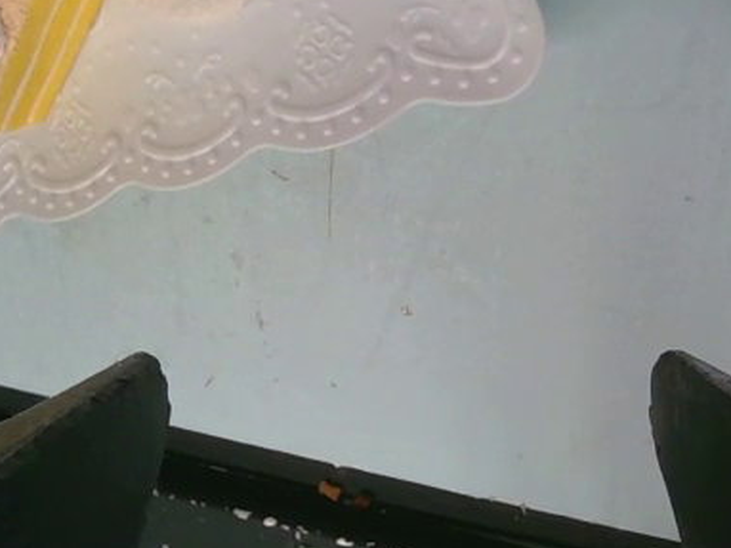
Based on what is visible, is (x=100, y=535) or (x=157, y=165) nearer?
(x=100, y=535)

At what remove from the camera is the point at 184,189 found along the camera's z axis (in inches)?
11.83

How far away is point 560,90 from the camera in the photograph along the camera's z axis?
238mm

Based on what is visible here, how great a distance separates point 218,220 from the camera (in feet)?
0.98

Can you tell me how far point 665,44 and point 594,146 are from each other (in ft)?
0.11

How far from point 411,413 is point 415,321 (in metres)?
0.04

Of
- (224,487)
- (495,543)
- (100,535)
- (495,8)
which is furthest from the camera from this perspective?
(224,487)

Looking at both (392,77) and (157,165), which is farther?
(157,165)

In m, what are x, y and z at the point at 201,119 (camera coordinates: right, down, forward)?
(-0.053, -0.051, 0.272)

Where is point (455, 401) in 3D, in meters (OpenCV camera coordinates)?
(0.032, 0.046, 0.293)

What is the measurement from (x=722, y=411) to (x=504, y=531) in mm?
225

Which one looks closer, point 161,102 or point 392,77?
point 392,77

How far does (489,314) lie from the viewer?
275 millimetres

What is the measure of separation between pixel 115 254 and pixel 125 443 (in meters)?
0.20

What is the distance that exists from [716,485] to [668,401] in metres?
0.02

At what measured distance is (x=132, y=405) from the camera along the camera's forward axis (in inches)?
5.26

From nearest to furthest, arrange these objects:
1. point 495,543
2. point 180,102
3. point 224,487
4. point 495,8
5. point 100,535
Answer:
point 100,535, point 495,8, point 180,102, point 495,543, point 224,487

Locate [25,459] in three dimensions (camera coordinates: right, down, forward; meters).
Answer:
(-0.040, 0.022, 0.098)

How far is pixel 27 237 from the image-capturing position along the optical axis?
336mm

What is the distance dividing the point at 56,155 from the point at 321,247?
0.10m

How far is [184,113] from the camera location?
0.902 ft

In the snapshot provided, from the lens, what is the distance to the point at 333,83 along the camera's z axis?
0.25m

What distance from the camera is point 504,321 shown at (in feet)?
0.90
